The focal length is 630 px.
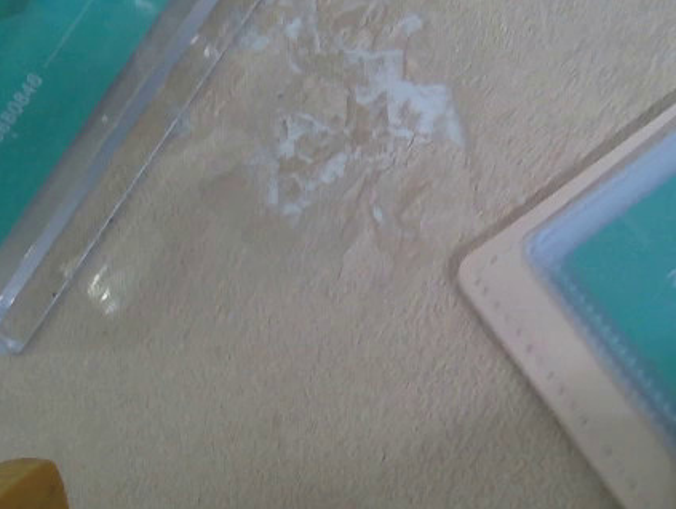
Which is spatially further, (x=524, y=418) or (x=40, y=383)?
(x=40, y=383)

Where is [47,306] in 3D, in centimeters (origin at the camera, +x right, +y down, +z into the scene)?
(-6.3, 1.1, 13.7)

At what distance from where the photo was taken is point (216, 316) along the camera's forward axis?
0.414ft

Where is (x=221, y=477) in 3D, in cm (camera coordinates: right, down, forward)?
(-2.2, 4.3, 12.0)

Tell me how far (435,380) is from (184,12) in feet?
0.309

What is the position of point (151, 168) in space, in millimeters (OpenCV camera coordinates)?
(-41, -19, 137)

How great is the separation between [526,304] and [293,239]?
47 mm

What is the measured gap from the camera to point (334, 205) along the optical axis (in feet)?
0.405

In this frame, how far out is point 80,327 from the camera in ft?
0.441

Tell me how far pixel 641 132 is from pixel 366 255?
0.181 feet

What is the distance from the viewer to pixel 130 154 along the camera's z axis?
137 millimetres

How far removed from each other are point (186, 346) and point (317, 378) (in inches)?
1.12

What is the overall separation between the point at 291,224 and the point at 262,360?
27mm

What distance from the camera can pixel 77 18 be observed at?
0.412ft

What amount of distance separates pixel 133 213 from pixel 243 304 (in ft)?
0.109

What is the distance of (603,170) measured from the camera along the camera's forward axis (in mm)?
111

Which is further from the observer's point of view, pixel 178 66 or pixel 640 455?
pixel 178 66

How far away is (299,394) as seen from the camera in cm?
11.9

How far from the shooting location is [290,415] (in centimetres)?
11.8

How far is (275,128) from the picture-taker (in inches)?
5.12

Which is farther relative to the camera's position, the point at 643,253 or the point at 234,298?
the point at 234,298
